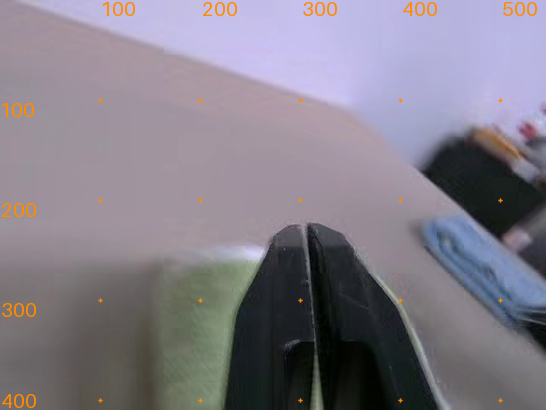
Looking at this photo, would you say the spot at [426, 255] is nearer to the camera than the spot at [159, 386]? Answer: No.
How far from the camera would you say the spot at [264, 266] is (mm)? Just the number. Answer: 74
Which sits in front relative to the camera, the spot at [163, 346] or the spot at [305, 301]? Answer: spot at [305, 301]
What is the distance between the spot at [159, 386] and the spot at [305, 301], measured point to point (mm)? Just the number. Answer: 108
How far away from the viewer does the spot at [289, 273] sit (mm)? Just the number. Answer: 71
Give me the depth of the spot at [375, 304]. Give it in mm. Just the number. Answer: 64
